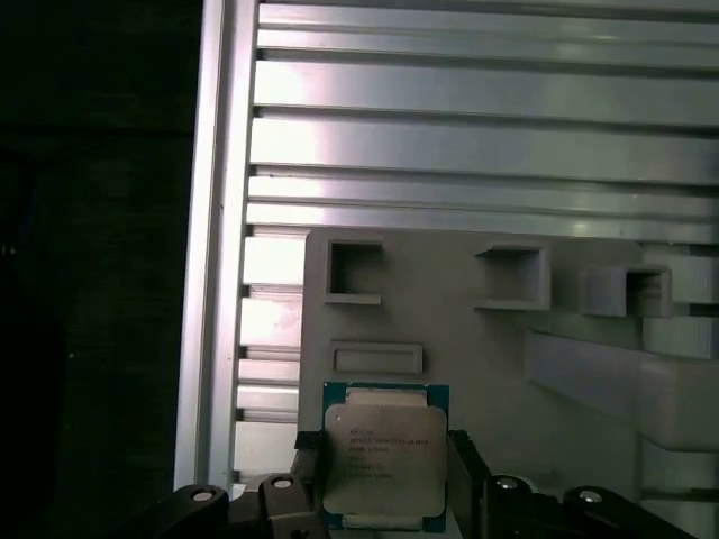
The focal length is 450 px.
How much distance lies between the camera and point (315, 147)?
0.296 metres

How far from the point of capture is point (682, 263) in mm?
291

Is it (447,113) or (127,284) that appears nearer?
(447,113)

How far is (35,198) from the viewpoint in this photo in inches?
44.86

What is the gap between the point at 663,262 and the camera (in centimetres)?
29.2

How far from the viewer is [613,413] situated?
185 mm

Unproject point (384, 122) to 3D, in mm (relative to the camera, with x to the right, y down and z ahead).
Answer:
(18, -101, 297)

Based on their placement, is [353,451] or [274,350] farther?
[274,350]

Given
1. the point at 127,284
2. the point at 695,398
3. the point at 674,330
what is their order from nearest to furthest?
the point at 695,398
the point at 674,330
the point at 127,284

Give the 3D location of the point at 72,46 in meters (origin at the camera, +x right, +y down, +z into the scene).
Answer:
(-0.750, -0.599, 1.160)

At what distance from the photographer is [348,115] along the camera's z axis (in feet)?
0.984

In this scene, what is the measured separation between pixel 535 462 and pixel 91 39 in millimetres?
1406

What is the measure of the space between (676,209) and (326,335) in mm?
246

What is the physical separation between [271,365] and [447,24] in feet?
0.845

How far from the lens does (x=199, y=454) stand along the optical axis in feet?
0.936

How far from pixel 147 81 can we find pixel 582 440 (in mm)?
1267

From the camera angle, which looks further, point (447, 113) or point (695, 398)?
point (447, 113)

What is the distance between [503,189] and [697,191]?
0.130 m

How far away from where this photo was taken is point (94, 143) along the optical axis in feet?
3.737

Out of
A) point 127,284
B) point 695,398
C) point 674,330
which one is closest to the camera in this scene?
point 695,398

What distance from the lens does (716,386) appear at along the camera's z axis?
5.63 inches

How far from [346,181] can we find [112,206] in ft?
3.458

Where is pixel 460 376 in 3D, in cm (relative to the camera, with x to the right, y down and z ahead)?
(6.5, 6.5, 28.1)
